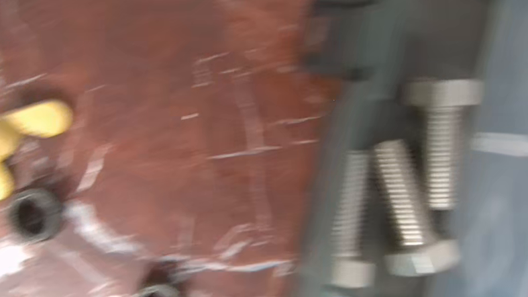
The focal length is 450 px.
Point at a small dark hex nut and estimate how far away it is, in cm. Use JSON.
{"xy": [35, 211], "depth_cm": 19.0}
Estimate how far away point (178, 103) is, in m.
0.19
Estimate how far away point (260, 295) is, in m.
0.20
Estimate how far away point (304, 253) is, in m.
0.19
